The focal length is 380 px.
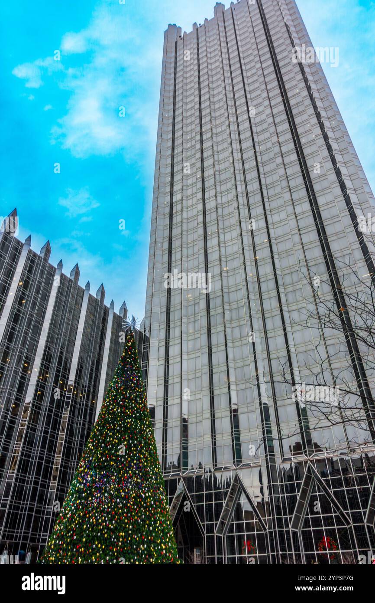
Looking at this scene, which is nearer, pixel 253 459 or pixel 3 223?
pixel 253 459

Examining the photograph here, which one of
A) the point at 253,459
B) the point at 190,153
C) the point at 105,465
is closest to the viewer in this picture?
the point at 105,465

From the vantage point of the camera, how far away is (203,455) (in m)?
37.1

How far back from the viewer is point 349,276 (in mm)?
37188

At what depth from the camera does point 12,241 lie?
44.6m

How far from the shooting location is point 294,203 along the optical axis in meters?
46.0

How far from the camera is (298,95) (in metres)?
53.6

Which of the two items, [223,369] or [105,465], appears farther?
[223,369]

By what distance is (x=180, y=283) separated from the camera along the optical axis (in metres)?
50.5

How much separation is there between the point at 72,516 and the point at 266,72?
65.4 metres

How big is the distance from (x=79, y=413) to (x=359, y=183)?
138 ft

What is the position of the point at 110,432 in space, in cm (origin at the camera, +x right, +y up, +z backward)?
(-296, -505, -1470)

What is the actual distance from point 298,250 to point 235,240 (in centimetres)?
880

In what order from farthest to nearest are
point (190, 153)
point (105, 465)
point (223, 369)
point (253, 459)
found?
point (190, 153) → point (223, 369) → point (253, 459) → point (105, 465)

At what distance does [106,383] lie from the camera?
51.0 m

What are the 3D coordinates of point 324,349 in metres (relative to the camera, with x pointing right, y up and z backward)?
(12.86, -4.48, -35.69)

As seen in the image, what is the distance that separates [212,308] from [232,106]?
35.0 meters

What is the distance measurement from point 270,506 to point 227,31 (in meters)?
78.2

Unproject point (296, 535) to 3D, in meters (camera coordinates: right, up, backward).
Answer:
(8.66, -18.57, -30.33)

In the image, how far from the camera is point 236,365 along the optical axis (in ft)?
133

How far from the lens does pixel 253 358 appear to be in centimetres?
3928

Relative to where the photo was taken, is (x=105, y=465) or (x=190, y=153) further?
(x=190, y=153)

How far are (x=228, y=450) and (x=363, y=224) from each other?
26462 millimetres
